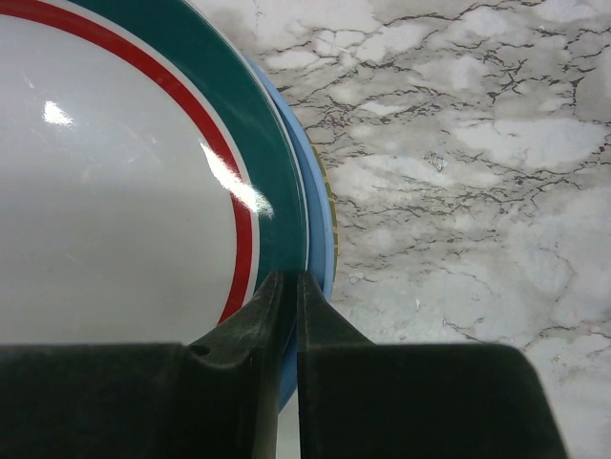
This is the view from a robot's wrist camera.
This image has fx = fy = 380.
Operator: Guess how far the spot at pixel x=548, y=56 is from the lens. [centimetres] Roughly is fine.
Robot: About 18 centimetres.
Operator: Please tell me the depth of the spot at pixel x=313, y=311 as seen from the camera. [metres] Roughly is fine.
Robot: About 0.10 metres.
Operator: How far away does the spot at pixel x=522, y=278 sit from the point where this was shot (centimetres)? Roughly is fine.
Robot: About 19 centimetres.
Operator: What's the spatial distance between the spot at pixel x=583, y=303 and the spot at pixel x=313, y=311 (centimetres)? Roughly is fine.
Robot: About 16 centimetres.
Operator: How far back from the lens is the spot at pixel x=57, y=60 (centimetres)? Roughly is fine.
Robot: About 15 centimetres.
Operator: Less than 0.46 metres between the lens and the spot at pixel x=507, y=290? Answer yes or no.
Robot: Yes.
